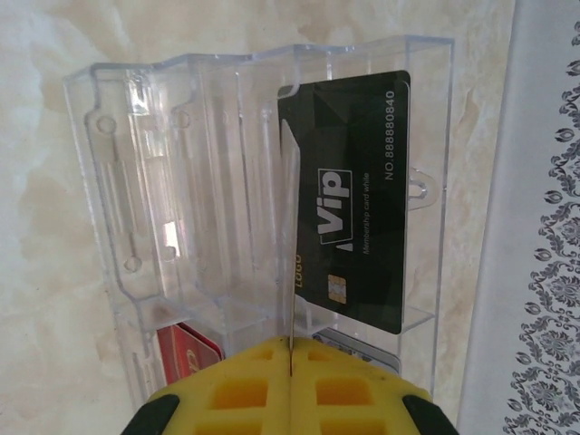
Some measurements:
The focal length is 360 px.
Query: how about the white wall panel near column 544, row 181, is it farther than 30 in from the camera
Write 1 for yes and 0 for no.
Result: 0
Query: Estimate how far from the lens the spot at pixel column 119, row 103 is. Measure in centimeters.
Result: Approximately 14.7 cm.
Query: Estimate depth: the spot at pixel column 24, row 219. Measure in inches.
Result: It's about 5.3 in away.
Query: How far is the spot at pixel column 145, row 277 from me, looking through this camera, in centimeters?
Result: Around 16.7 cm.
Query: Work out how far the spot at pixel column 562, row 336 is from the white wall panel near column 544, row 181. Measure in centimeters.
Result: It's about 15.7 cm.
